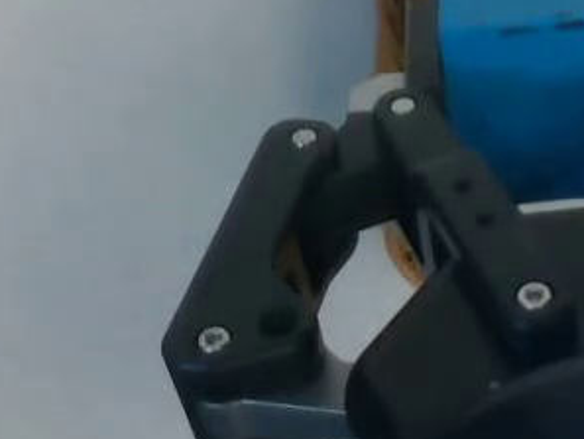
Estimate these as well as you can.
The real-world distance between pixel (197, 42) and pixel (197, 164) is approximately 2 in.
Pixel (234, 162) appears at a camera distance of 18 in.
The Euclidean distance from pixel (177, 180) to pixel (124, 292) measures 3 in.
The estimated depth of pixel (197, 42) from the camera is 17 in.
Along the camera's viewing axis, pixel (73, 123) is 18 in out.
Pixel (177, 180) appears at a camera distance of 18 in.
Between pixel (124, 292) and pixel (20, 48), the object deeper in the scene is pixel (124, 292).
